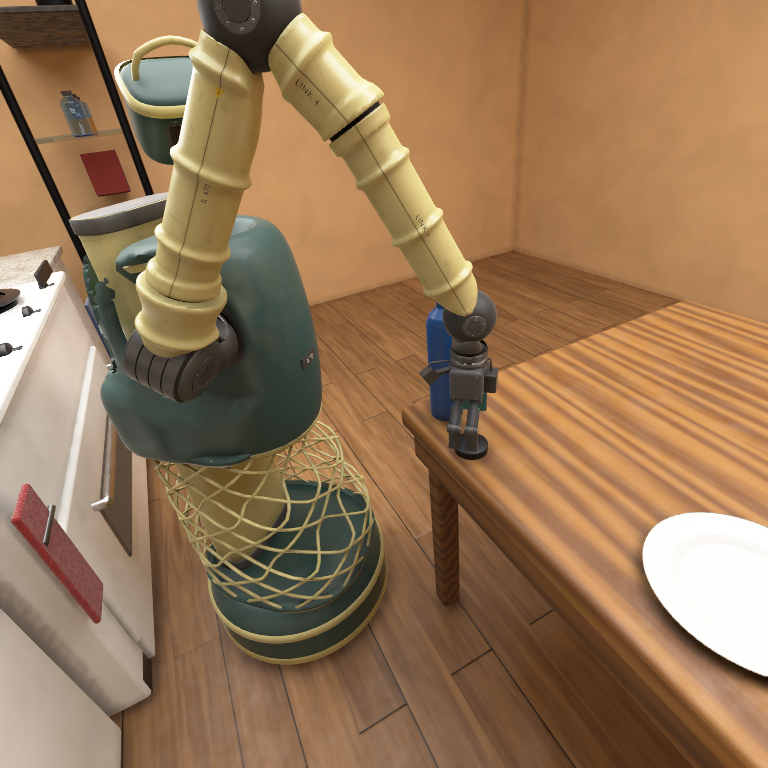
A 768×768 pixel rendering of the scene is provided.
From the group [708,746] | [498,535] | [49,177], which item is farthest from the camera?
[49,177]

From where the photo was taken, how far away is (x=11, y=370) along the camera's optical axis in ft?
3.50

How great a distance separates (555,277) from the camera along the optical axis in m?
3.63

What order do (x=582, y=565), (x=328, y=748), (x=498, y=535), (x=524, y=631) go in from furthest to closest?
(x=524, y=631) > (x=328, y=748) > (x=498, y=535) > (x=582, y=565)

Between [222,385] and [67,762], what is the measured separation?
84.0 centimetres

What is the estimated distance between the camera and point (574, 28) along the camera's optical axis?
3088 mm

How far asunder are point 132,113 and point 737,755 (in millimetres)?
1124

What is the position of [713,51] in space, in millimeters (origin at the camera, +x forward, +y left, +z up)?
(2429, -1817, 1833)

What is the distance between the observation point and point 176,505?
1.14 metres

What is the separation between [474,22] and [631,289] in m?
2.29

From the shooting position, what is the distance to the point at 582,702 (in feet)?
3.72

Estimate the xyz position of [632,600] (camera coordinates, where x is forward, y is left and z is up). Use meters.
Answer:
(0.592, -0.334, -0.291)

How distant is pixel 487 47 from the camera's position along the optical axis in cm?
337.2

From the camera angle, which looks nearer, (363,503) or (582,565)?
(582,565)

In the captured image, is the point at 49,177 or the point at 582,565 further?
the point at 49,177

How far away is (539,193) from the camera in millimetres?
3837

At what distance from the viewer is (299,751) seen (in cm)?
110.7

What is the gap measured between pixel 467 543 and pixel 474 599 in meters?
0.21

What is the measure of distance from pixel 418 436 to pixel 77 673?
1.04m

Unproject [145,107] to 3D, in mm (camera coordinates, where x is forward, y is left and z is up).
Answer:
(654, 354, 410)

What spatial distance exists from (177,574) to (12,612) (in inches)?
26.48

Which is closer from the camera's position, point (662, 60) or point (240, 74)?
point (240, 74)

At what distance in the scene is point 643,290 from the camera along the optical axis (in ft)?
10.61
